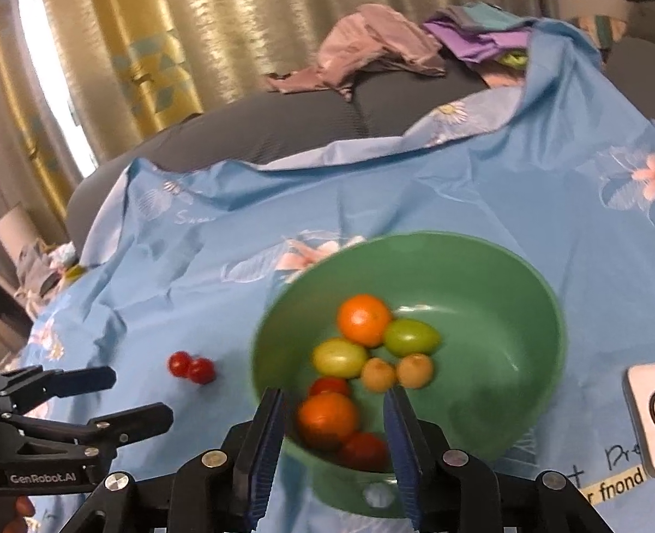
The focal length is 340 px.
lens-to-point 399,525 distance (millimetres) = 157
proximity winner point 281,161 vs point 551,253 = point 551,253
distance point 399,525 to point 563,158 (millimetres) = 611
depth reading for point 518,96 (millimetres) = 486
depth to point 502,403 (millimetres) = 195
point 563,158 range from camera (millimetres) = 474
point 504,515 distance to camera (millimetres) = 55
